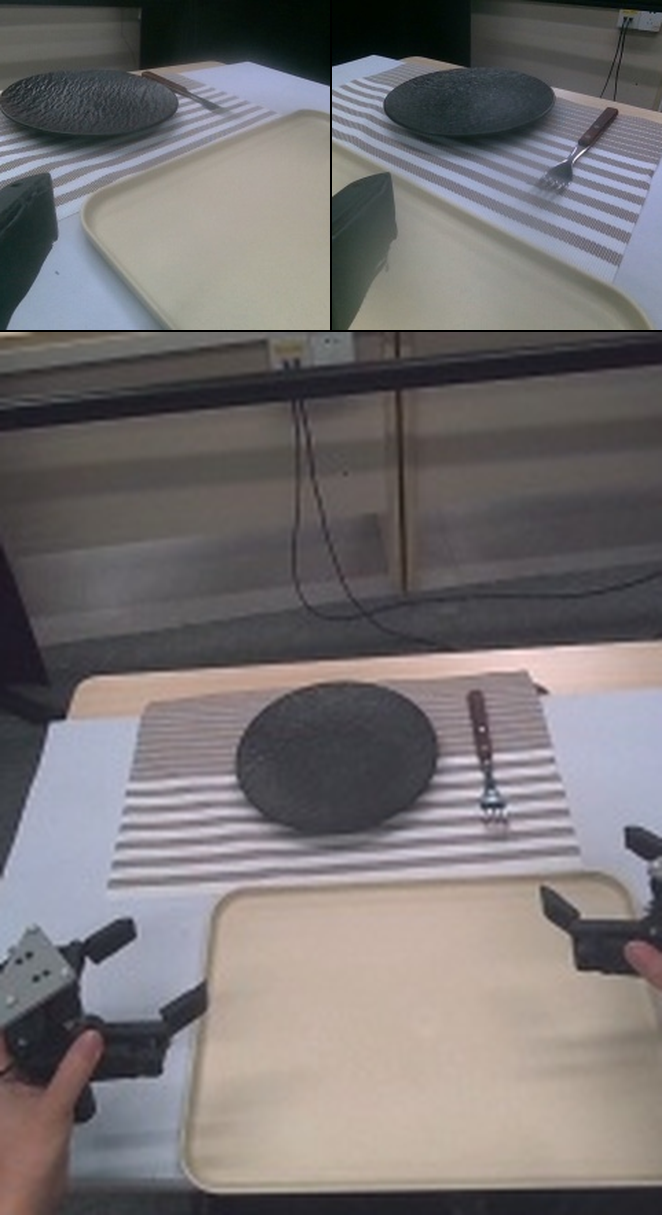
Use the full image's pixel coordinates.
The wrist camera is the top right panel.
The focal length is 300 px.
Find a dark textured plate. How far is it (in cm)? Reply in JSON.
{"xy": [468, 101], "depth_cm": 39.0}
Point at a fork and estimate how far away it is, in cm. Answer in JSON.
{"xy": [577, 156], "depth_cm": 29.7}
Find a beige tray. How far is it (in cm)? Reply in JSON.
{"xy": [439, 274], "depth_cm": 18.4}
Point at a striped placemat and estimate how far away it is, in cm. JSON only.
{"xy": [611, 200], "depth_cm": 24.4}
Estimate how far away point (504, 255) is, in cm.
19.5
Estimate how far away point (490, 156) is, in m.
0.298
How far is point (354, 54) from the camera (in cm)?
86.1
